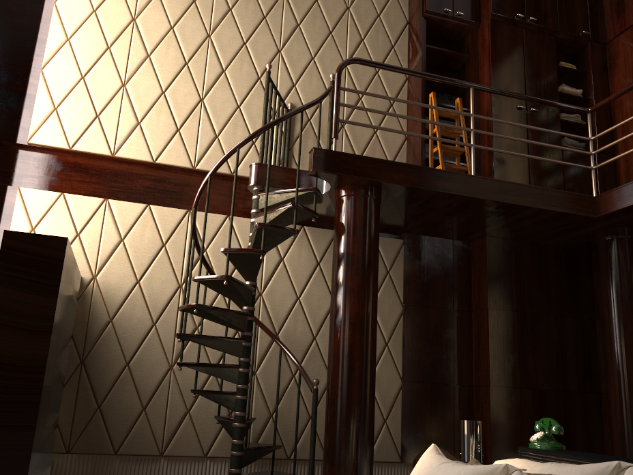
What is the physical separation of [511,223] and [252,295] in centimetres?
212

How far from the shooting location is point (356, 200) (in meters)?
4.01

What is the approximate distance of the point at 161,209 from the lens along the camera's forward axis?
4538 millimetres

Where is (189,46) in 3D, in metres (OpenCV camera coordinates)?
(-1.03, -1.56, 4.91)

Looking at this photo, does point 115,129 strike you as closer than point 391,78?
Yes

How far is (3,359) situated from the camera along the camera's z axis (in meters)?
2.91

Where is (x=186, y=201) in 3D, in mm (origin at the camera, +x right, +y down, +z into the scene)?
(-1015, -280, 4712)

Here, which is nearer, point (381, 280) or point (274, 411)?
point (274, 411)

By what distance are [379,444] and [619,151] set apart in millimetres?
3301

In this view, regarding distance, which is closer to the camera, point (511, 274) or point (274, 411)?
point (274, 411)

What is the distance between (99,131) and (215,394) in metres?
2.14

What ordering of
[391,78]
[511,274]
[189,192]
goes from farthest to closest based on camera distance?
1. [391,78]
2. [511,274]
3. [189,192]

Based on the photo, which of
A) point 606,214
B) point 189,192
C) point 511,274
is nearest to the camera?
point 606,214

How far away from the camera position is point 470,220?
4674mm

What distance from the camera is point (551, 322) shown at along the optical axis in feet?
16.6

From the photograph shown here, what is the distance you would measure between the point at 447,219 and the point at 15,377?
314 cm

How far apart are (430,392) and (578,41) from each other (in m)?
3.53

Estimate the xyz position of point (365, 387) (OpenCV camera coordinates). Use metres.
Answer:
(0.30, 0.92, 3.73)

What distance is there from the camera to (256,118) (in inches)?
195

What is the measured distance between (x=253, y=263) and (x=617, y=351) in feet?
9.10

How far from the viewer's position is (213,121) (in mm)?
4826

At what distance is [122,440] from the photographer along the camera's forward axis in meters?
4.10

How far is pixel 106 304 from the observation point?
427 centimetres
